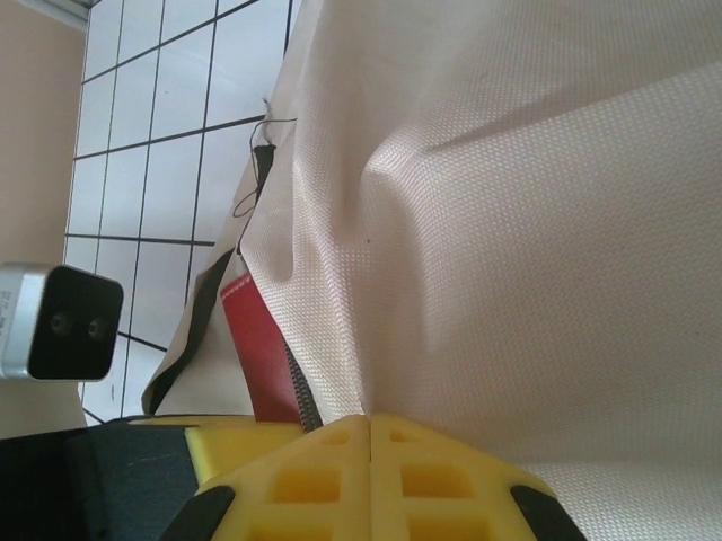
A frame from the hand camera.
Guess how far the surface at column 182, row 294 is from the lens.
A: 6.0 cm
B: 21.1 cm
C: 39.7 cm
D: 11.2 cm
C
Find the depth of the surface at column 413, row 216.
A: 5.7 cm
B: 11.7 cm
C: 2.8 cm
B
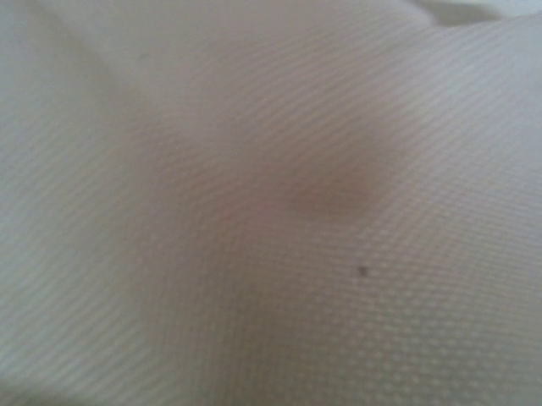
Guess how far the surface at column 180, row 375 is from the lens.
A: 10.6 cm
B: 20.1 cm
C: 3.0 cm
D: 5.6 cm
D
Find the depth of the surface at column 64, row 326.
A: 6.1 cm
B: 3.1 cm
C: 23.9 cm
D: 12.0 cm
A
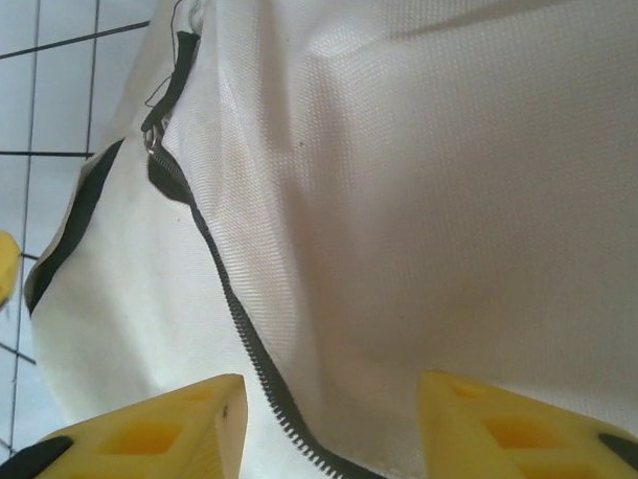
Guess how far the surface at column 235, row 440 is from the lens.
A: 8.6 cm
B: 16.0 cm
C: 4.6 cm
D: 29.7 cm
A
Find the depth of the surface at column 81, row 126.
A: 52.1 cm
B: 75.6 cm
C: 35.9 cm
C
